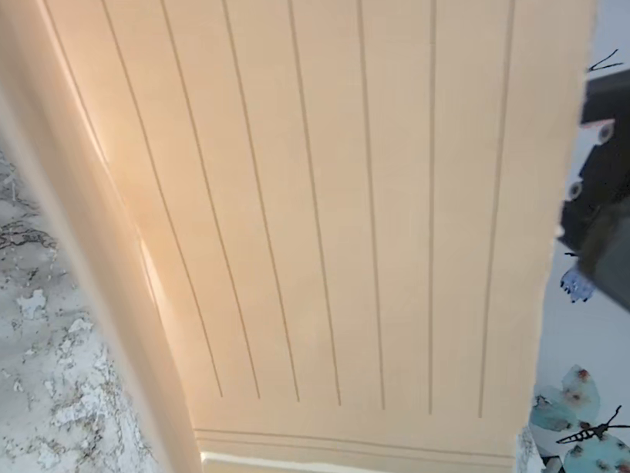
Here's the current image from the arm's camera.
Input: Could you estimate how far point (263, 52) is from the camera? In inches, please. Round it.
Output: approx. 4 in
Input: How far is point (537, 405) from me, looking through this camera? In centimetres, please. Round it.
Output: approx. 79 cm
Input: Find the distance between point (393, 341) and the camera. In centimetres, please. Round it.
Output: approx. 12 cm
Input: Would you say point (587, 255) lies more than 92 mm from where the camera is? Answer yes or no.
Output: yes
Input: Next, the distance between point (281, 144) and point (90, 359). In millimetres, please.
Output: approx. 199 mm
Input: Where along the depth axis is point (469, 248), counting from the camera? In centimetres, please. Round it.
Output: approx. 11 cm
